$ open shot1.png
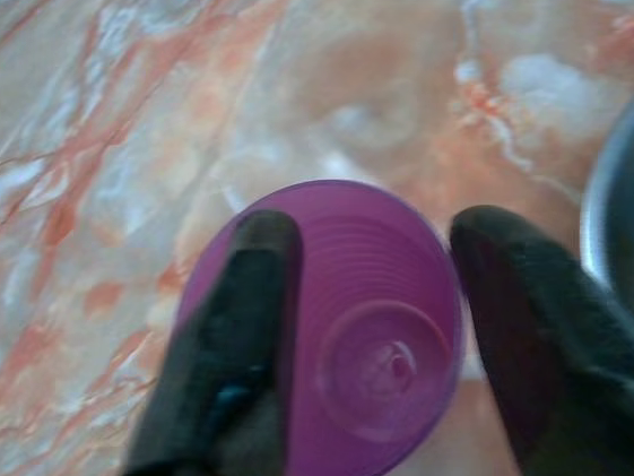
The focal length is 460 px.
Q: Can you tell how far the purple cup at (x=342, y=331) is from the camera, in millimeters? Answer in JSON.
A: {"estimate_mm": 150}
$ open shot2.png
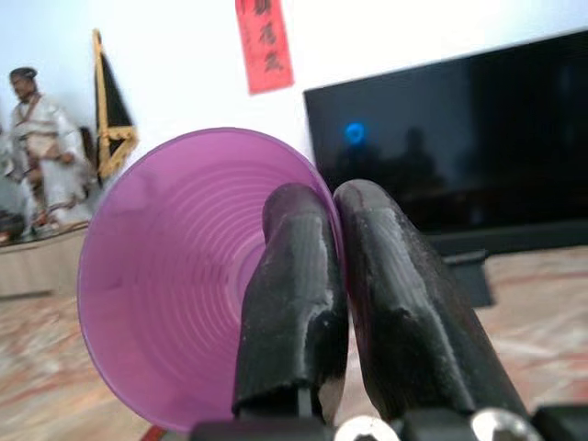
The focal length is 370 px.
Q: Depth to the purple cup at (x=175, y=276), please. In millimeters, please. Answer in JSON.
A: {"estimate_mm": 132}
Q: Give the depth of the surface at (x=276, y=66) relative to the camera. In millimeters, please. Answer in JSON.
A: {"estimate_mm": 1528}
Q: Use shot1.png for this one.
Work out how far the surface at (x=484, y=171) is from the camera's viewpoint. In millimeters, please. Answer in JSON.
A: {"estimate_mm": 196}
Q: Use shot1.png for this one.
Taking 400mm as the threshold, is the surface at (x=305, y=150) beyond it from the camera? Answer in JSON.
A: {"estimate": false}
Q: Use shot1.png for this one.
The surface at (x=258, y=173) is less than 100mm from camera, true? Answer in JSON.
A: {"estimate": false}
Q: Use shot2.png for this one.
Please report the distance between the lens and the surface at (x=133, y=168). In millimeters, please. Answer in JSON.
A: {"estimate_mm": 102}
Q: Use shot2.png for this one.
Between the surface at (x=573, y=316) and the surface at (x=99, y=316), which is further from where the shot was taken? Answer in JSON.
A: {"estimate": "surface at (x=573, y=316)"}
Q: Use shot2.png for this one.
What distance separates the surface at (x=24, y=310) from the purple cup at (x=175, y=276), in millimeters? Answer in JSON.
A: {"estimate_mm": 1212}
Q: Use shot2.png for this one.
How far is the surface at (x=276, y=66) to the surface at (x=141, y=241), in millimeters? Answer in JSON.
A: {"estimate_mm": 1547}
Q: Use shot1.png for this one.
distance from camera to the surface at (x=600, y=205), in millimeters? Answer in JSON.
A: {"estimate_mm": 145}
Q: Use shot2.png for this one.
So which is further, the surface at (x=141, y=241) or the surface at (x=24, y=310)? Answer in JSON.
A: {"estimate": "surface at (x=24, y=310)"}
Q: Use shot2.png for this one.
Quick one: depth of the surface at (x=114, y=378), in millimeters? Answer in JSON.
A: {"estimate_mm": 90}
